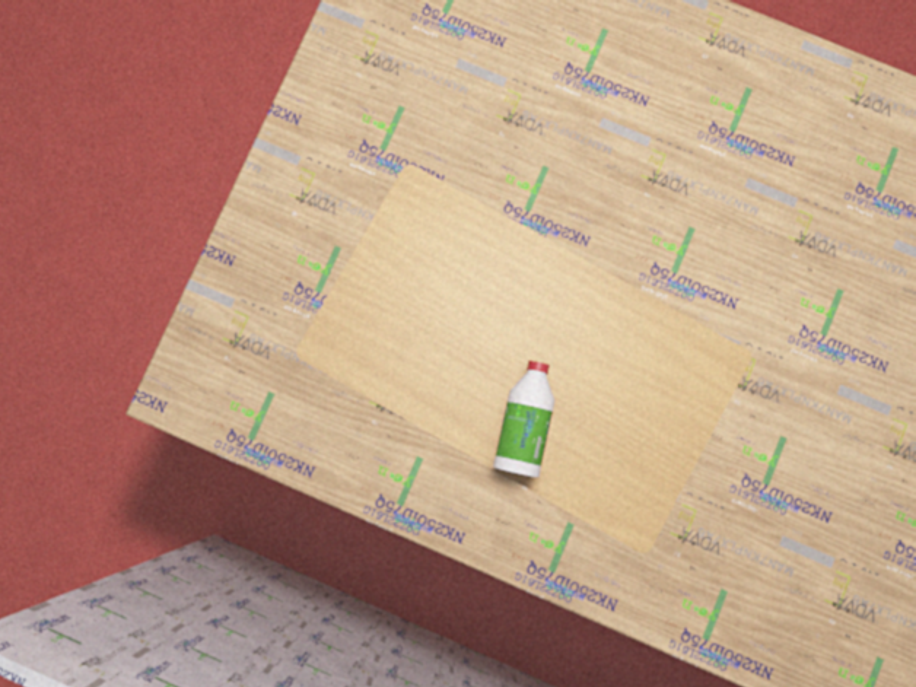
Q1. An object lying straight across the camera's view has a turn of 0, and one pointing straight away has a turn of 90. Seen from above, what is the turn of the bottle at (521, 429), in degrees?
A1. Approx. 77 deg

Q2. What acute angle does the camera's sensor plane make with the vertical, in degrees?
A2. Approx. 83 deg

